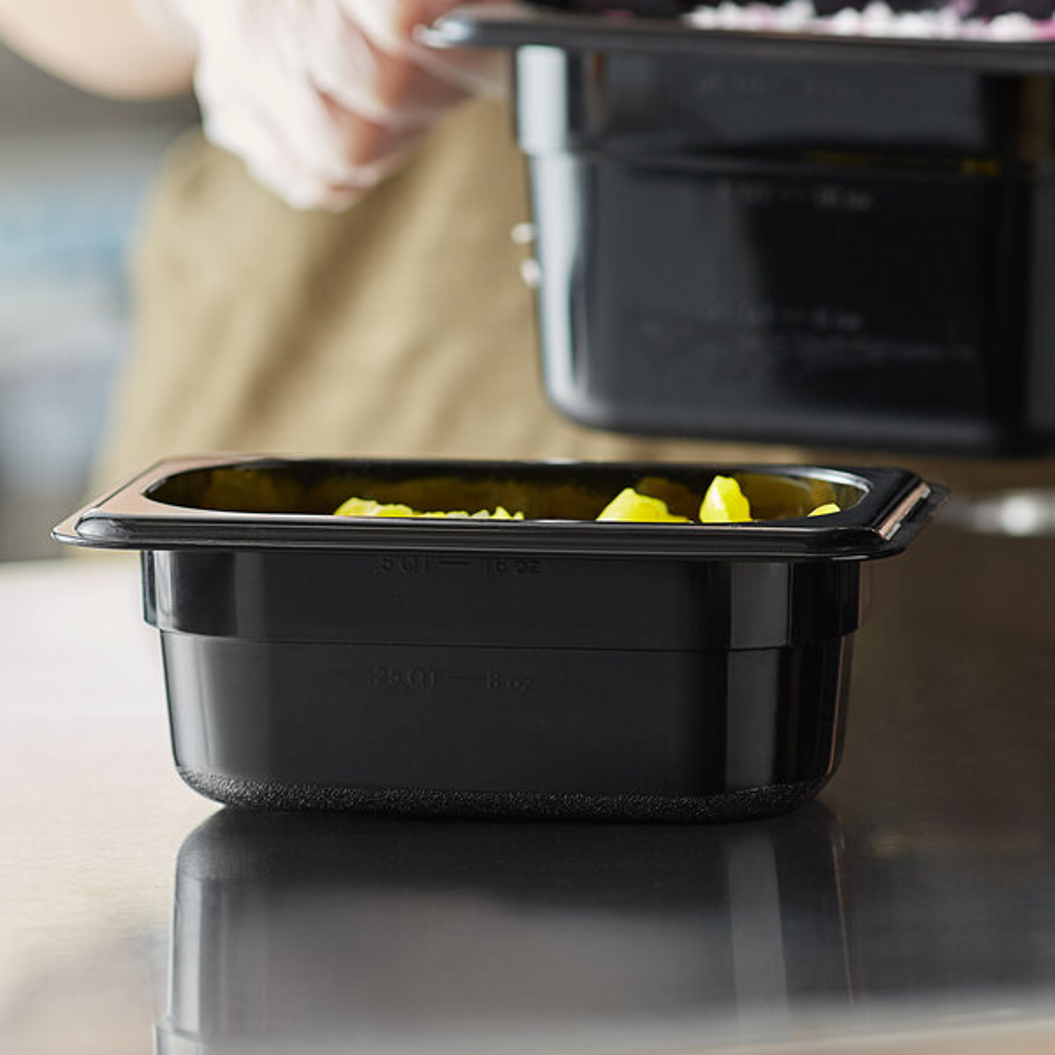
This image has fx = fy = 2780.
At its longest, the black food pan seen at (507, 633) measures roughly 16.0 centimetres.
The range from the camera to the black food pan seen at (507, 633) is 55.0 centimetres.
